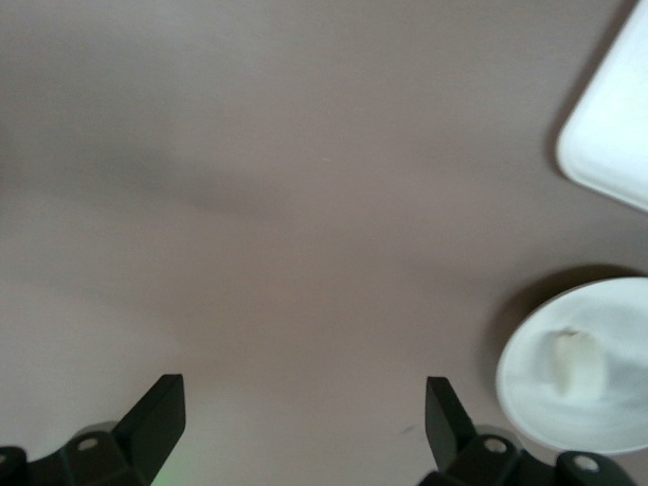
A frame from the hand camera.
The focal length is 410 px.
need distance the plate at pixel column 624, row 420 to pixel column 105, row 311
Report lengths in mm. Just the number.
557

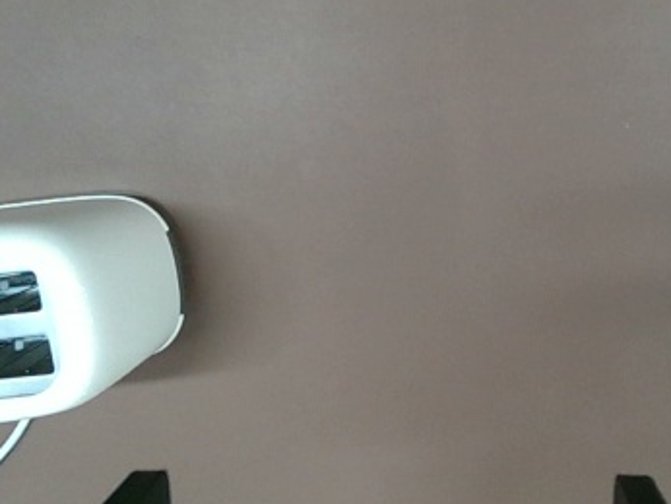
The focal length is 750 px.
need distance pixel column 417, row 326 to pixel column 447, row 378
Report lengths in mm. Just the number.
52

